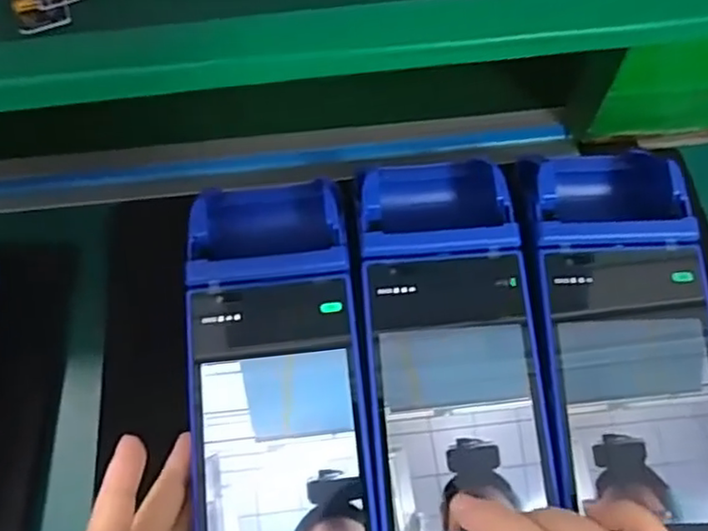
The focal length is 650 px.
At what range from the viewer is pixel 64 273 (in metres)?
0.38

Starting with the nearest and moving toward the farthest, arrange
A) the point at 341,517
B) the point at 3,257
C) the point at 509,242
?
1. the point at 341,517
2. the point at 509,242
3. the point at 3,257

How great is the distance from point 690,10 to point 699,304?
6.32 inches

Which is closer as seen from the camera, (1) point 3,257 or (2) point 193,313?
(2) point 193,313

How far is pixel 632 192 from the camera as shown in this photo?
371 mm

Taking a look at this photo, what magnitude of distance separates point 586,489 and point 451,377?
0.08 m

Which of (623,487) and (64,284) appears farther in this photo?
(64,284)

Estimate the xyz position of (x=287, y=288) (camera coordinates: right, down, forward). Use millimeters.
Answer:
(-32, 11, 318)

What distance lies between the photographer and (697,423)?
0.994 ft

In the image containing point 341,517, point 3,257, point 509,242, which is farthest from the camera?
point 3,257

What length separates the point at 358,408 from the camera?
303 mm

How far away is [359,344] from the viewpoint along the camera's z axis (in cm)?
31.1

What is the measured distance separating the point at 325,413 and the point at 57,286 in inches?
7.27

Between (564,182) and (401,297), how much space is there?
13.4 cm

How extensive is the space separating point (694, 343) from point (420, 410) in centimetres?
13.4

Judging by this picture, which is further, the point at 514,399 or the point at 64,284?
the point at 64,284

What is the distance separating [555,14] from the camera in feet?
1.27

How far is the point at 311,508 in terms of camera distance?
293 mm

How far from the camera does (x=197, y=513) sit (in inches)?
11.48

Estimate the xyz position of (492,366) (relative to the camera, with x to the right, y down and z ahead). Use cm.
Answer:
(6.5, 4.8, 31.1)

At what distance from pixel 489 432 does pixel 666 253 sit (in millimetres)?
124

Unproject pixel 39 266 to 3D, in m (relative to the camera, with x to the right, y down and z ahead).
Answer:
(-0.182, 0.000, 0.378)

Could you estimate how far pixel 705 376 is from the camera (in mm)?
307
